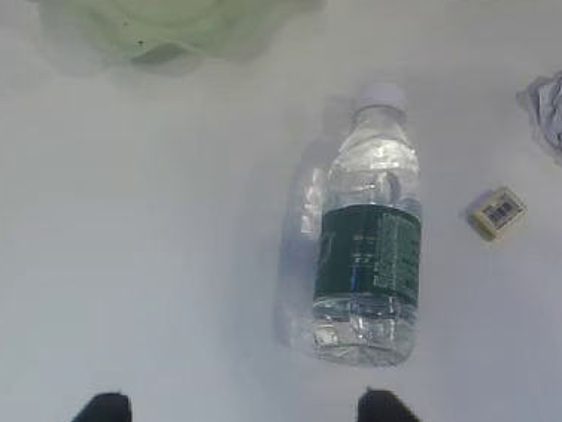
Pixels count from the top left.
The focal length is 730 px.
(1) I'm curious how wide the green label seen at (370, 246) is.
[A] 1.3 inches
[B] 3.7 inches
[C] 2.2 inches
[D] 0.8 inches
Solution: C
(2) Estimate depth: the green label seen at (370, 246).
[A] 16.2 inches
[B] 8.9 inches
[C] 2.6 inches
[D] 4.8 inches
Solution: A
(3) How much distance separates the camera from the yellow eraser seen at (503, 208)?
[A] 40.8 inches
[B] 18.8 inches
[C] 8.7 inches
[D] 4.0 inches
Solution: B
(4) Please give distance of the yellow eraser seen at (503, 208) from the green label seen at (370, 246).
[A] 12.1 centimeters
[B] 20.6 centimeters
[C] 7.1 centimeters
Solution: A
